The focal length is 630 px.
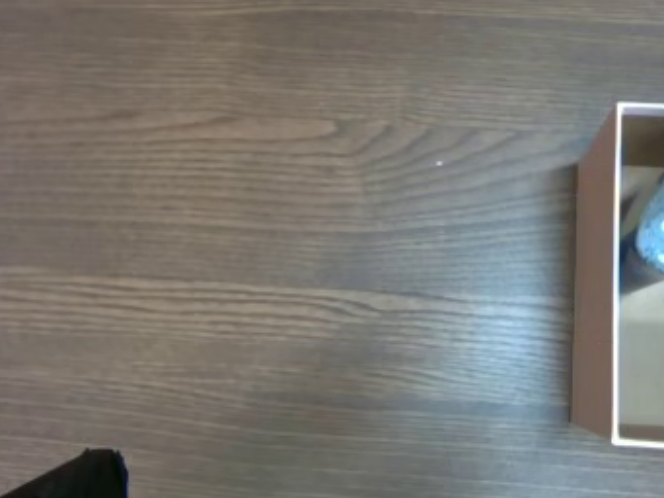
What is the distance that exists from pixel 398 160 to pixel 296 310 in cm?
12.7

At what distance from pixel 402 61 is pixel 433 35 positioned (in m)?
0.031

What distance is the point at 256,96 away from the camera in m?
0.481

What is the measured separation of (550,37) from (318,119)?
0.598 ft

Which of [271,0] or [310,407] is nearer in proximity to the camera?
[310,407]

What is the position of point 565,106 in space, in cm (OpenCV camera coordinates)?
(16.9, -10.5, 44.0)

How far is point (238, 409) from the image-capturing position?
0.438 m

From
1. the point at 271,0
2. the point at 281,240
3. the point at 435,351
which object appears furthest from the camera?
the point at 271,0

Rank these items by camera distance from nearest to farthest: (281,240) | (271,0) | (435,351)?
(435,351)
(281,240)
(271,0)

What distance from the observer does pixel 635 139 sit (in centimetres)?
37.6

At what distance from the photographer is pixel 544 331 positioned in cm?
41.3

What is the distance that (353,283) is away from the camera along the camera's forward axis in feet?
1.449

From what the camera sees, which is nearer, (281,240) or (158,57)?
(281,240)

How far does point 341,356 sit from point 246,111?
19.1 cm

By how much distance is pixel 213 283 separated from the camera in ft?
1.504

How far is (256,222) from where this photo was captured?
462 mm

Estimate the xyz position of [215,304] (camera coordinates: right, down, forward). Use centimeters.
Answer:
(-7.8, 3.8, 45.5)

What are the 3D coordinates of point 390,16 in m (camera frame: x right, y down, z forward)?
(0.044, -0.174, 0.476)

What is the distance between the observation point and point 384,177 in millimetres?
453

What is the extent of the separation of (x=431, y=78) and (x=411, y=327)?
0.183 meters

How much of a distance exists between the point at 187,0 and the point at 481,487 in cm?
41.2

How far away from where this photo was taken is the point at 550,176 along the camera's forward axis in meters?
0.433

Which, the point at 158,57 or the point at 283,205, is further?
the point at 158,57
